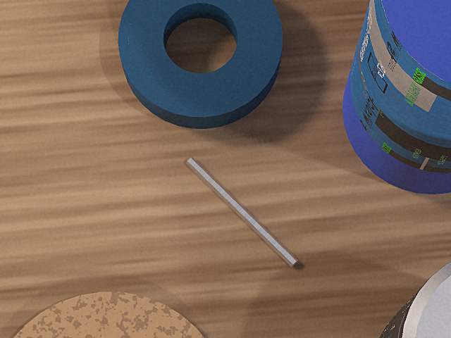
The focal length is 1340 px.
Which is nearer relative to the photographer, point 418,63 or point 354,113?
point 418,63

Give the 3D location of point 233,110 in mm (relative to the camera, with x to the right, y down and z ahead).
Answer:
(3, -25, 568)

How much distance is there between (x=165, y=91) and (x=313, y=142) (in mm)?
69

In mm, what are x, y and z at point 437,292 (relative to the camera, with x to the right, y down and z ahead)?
(73, 42, 457)

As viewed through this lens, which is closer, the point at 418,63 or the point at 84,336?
the point at 418,63

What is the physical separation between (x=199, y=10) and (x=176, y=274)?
117 mm

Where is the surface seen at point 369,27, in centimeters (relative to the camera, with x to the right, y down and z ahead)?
(5.1, -5.0, 47.4)

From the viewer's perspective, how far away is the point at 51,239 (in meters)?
0.57

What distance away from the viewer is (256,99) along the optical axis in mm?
574

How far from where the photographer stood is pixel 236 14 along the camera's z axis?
1.894ft

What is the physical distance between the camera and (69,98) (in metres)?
0.59

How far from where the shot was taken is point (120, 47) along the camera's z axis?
22.59 inches

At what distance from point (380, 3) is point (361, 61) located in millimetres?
65

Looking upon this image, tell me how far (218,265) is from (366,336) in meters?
0.07

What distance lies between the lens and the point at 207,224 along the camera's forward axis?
1.886 ft

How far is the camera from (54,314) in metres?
0.56

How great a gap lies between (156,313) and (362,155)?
0.11m

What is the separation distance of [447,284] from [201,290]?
0.14m

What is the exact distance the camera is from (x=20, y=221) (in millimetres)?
575

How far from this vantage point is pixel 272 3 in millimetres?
578

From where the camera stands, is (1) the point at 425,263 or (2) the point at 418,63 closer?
(2) the point at 418,63
